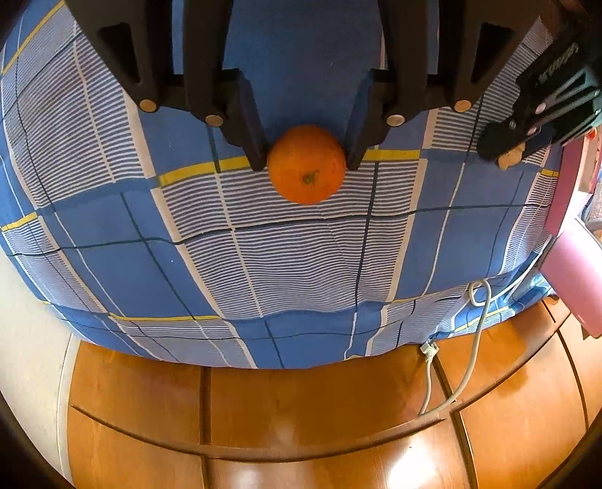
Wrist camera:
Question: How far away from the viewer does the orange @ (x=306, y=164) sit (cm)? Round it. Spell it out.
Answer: Ten centimetres

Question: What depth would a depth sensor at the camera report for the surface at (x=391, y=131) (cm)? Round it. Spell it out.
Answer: Twelve centimetres

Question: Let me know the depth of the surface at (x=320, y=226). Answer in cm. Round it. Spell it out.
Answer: Sixteen centimetres

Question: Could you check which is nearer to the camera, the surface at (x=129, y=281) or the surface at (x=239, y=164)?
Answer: The surface at (x=239, y=164)

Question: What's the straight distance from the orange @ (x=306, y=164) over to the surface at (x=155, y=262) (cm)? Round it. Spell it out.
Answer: Fifteen centimetres

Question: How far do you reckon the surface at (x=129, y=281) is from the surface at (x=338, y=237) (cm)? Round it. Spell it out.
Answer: Twenty centimetres

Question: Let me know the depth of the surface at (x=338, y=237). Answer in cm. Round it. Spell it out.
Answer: Seventeen centimetres

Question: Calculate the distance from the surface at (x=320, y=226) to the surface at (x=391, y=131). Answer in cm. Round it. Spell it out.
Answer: Eight centimetres

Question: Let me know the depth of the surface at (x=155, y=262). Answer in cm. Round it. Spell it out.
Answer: Sixteen centimetres

